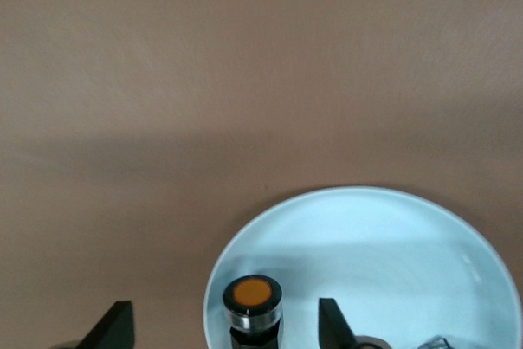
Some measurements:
Input: Is the gripper going to be short of the blue plate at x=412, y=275 even after moving 0.017 m in the direction it points?
A. No B. Yes
Output: B
Input: Determine whether the gripper is lined up with the blue plate to a tolerance of 0.04 m.
A. No B. Yes
Output: A
